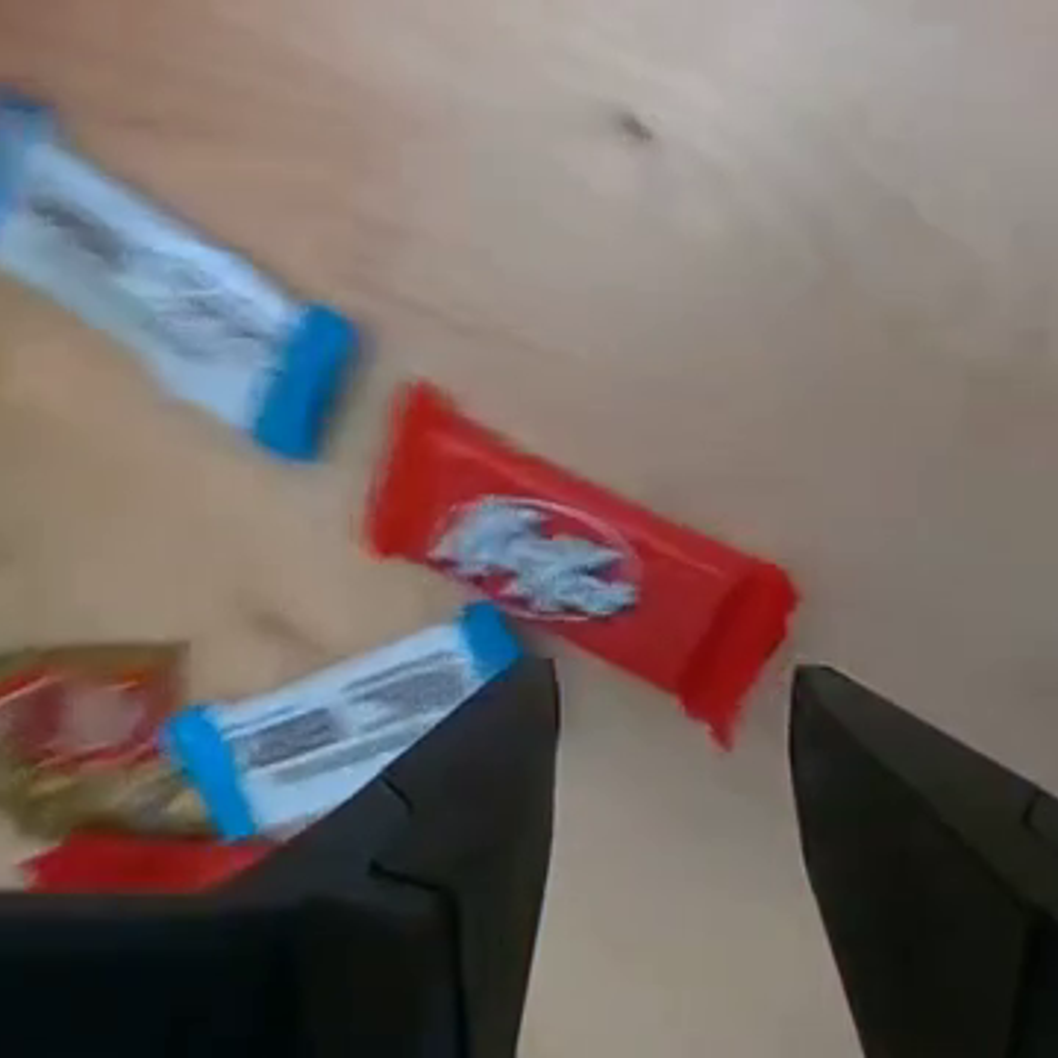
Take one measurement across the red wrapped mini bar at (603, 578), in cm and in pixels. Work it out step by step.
Real size ≈ 8.4 cm
Edges: (385, 464), (763, 662)
Size in the image = sqrt((763 - 385)^2 + (662 - 464)^2) = 427 px
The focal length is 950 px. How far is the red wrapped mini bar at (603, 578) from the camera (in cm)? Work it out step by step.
Distance = focal length * real size / size in the image = 950 * 8.4 / 427 = 18.7 cm
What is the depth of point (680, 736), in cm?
19.9
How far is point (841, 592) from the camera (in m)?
0.181
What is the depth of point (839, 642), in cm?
18.5
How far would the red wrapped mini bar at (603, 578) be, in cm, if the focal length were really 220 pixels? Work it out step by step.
Distance = focal length * real size / size in the image = 220 * 8.4 / 427 = 4.3 cm
